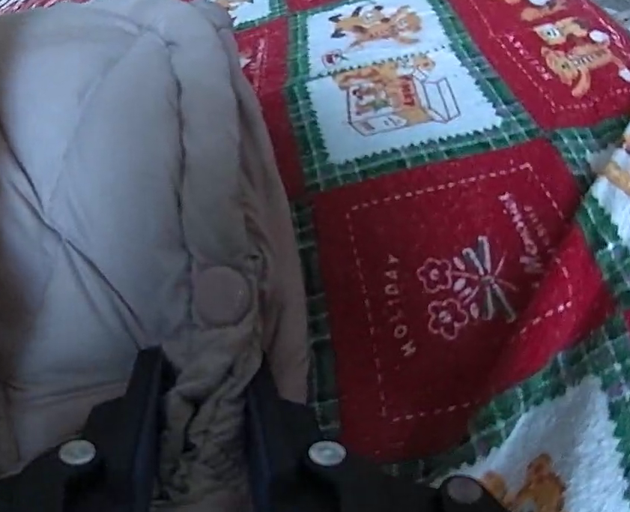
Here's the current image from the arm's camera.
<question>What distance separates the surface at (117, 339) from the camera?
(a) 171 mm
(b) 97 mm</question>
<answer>b</answer>
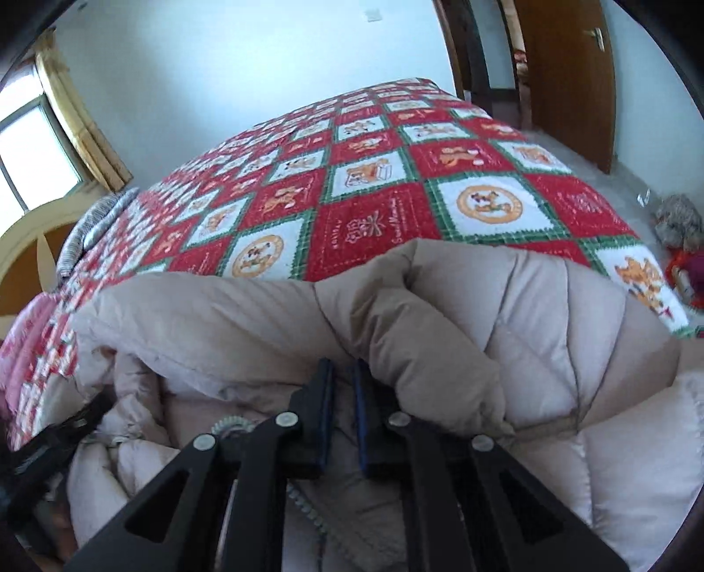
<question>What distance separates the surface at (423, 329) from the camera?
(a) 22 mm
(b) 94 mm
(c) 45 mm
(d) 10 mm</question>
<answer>b</answer>
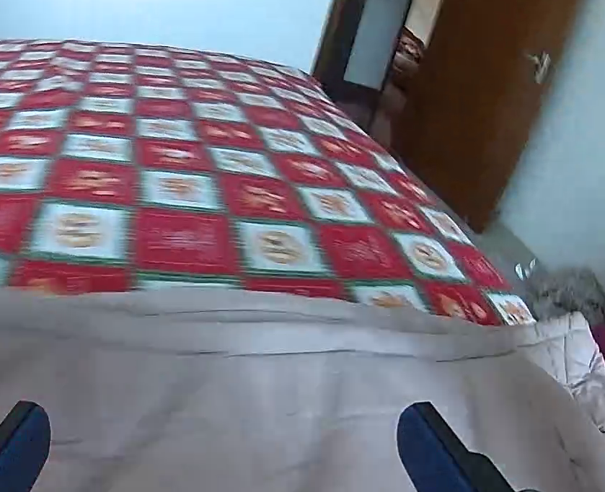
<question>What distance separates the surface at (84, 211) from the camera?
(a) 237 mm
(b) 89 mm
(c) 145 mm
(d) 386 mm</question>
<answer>d</answer>
